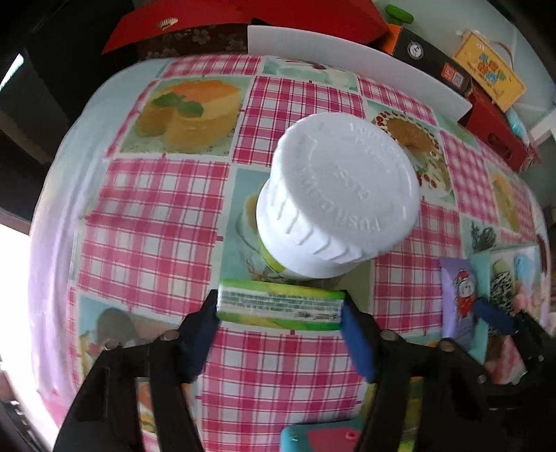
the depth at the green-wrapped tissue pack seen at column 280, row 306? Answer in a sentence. The green-wrapped tissue pack seen at column 280, row 306 lies at roughly 10.0 cm from the camera.
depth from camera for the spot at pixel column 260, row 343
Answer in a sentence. The camera depth at the spot at pixel column 260, row 343 is 13.4 cm.
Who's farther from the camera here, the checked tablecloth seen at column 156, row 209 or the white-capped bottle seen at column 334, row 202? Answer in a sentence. Between the checked tablecloth seen at column 156, row 209 and the white-capped bottle seen at column 334, row 202, the greater distance from the camera belongs to the checked tablecloth.
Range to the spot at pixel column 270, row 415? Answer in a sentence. Relative to the camera, the spot at pixel column 270, row 415 sits at a depth of 12.2 cm.
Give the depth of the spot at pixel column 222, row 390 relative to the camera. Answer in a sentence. Looking through the camera, the spot at pixel column 222, row 390 is about 12.3 cm away.
